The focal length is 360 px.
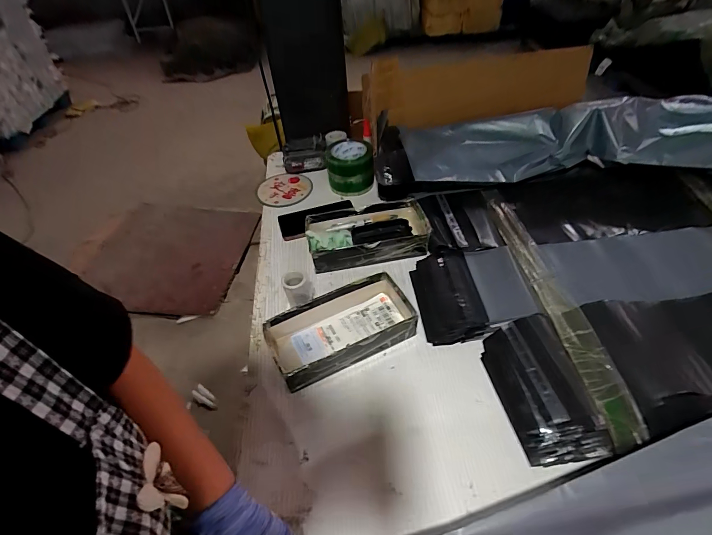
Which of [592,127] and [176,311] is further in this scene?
[176,311]

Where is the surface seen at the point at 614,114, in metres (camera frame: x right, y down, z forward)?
(0.567, -0.336, 0.782)

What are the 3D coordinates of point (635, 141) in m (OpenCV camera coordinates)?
(0.582, -0.263, 0.742)

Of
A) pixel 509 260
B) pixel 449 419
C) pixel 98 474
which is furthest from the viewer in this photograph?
pixel 509 260

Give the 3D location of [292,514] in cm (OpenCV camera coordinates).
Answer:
(-7.3, 28.5, 41.2)

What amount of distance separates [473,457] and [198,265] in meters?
1.58

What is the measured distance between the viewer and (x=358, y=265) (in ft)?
2.18

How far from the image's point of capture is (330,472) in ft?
1.45

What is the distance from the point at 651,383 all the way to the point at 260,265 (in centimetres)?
62.7

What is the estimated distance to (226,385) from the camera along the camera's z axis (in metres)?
1.38

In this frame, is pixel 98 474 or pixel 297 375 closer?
pixel 98 474

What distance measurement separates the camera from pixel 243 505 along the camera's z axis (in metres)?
0.34

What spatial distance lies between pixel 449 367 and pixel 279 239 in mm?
416

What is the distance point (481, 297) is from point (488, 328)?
58 millimetres

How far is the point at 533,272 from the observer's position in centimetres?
60.2

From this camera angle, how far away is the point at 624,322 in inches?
19.93

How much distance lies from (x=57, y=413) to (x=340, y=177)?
67.0 centimetres

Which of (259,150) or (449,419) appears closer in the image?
(449,419)

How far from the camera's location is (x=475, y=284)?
607mm

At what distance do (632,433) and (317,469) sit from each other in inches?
15.16

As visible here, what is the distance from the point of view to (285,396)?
19.71 inches

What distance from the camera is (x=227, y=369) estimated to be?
1.44 m

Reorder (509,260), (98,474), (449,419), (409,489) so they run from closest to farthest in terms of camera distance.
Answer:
(98,474), (409,489), (449,419), (509,260)
